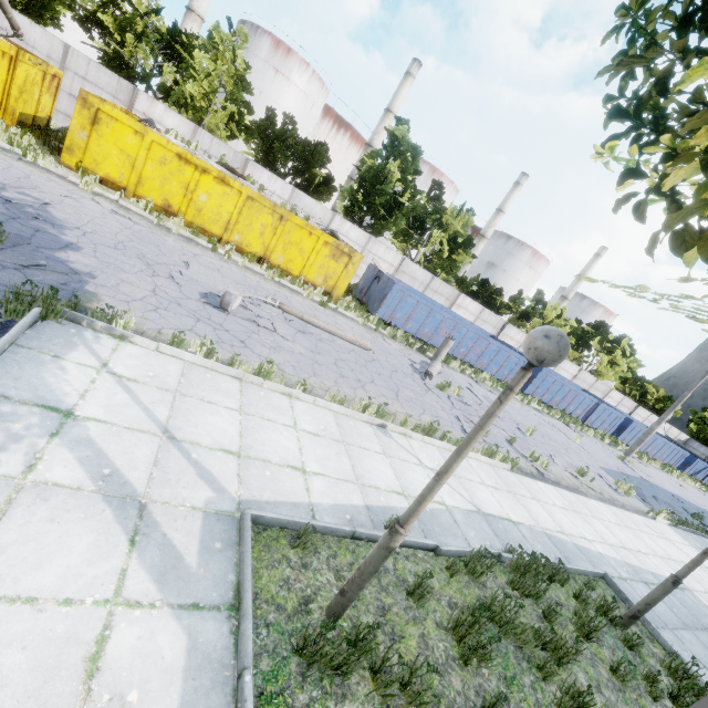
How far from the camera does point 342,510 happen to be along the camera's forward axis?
5.02 meters

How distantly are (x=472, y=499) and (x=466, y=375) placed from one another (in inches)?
506

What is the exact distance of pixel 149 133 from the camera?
12.8 meters

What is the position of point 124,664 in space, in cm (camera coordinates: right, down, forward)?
(-162, 218, 249)

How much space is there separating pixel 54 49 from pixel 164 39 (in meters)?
7.52

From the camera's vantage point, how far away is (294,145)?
26.5 m

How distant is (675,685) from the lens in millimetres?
5648

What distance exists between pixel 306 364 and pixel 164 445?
188 inches

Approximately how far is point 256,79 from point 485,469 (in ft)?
167

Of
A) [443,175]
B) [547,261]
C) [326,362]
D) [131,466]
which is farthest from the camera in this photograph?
[547,261]

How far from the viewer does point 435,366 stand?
1507 cm

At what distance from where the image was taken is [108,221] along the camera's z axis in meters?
10.2

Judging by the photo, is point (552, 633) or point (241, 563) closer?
point (241, 563)

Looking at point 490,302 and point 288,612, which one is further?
point 490,302

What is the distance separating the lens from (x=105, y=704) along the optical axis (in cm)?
229

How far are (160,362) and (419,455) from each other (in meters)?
5.50

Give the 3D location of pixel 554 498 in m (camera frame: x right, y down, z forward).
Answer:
(5.76, 4.14, 10.15)

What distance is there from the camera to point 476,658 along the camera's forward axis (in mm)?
4082

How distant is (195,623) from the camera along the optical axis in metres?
2.93

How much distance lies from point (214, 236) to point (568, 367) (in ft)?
113

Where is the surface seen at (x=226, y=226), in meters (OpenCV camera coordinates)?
(-5.36, -5.36, 14.86)

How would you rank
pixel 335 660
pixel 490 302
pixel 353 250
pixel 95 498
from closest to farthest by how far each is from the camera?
pixel 335 660 < pixel 95 498 < pixel 353 250 < pixel 490 302

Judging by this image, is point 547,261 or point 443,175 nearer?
point 443,175
